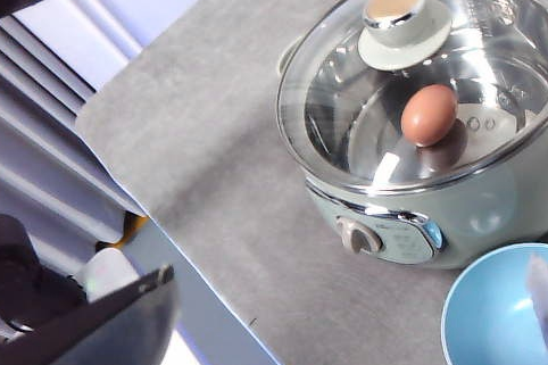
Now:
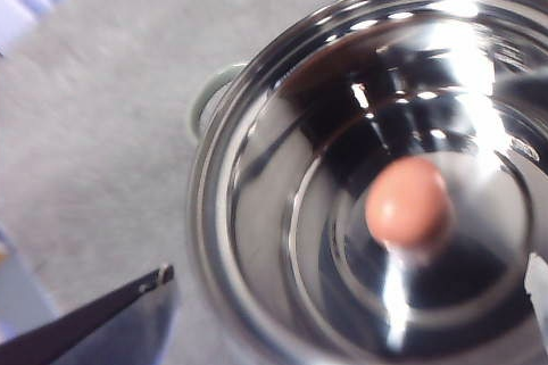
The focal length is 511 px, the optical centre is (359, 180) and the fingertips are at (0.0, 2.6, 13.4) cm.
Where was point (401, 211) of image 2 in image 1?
[424, 118]
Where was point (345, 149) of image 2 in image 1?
[390, 95]
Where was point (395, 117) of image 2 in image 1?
[424, 73]
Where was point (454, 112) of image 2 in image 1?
[462, 65]
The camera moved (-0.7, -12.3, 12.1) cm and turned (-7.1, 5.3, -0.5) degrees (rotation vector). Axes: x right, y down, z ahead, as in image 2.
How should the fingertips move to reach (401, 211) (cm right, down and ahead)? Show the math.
In image 1: (424, 118)
Lens distortion: small
Without the rotation = (424, 118) rotated by (7.1, -5.3, 0.5) degrees = (378, 53)
Disparity in y = 53 − 211 = -158 px
Pixels from centre = 53 − 180 = -127 px
Depth = (focal length × move down − pixels from centre × move ahead) / disparity = (511 × (-12.3) − (-127) × 12.1) / (-158) = (-6285.3 − (-1536.7)) / (-158) = -4748.6 / (-158) = 30.1 cm
Right of the camera = (x − centre x) × depth / focal length = (401 − 359) × 30.1 / 511 = 2.5 cm
Down from the camera = (y − centre y) × depth / focal length = (211 − 180) × 30.1 / 511 = 1.8 cm
Offset = (right, down, depth) − fingertips = (2.5, 1.8, 30.1) − (0.0, 2.6, 13.4) = (2.5, -0.8, 16.7) cm
Between the fingers? no
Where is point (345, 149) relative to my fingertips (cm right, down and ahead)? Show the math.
In image 1: (390, 95)
Lens distortion: small
Without the rotation = (390, 95) rotated by (7.1, -5.3, 0.5) degrees = (344, 28)
Disparity in y = 28 − 149 = -121 px
Pixels from centre = 28 − 180 = -152 px
Depth = (focal length × move down − pixels from centre × move ahead) / disparity = (511 × (-12.3) − (-152) × 12.1) / (-121) = (-6285.3 − (-1839.2)) / (-121) = -4446.1 / (-121) = 36.7 cm
Right of the camera = (x − centre x) × depth / focal length = (345 − 359) × 36.7 / 511 = -1.0 cm
Down from the camera = (y − centre y) × depth / focal length = (149 − 180) × 36.7 / 511 = -2.2 cm
Offset = (right, down, depth) − fingertips = (-1.0, -2.2, 36.7) − (0.0, 2.6, 13.4) = (-1.0, -4.8, 23.3) cm
Between the fingers? no
